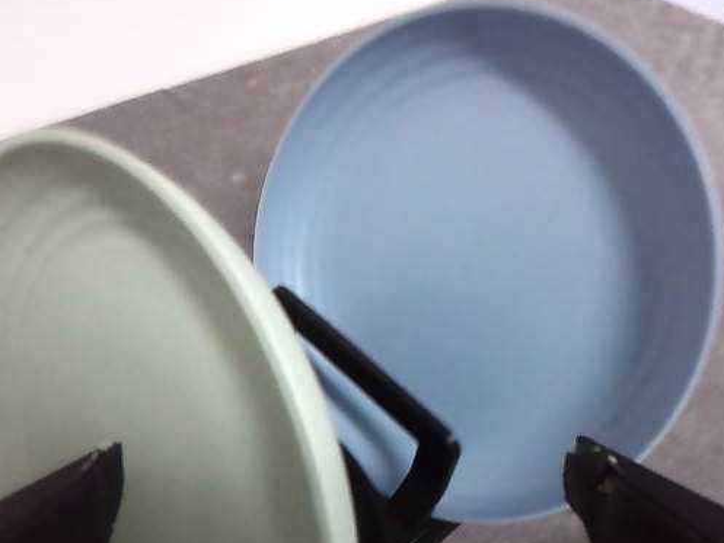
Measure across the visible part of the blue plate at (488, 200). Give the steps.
Real size ≈ 19.8 cm
Opposite edges: (363, 44), (653, 442)
Size in the image = sqrt((653 - 363)^2 + (442 - 44)^2) = 492 px
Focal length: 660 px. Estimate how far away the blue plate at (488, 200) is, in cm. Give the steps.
Distance = focal length * real size / size in the image = 660 * 19.8 / 492 = 26.6 cm
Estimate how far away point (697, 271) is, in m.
0.214
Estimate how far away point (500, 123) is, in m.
0.268
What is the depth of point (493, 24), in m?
0.252
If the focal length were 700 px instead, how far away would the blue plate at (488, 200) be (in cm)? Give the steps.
Distance = focal length * real size / size in the image = 700 * 19.8 / 492 = 28.2 cm
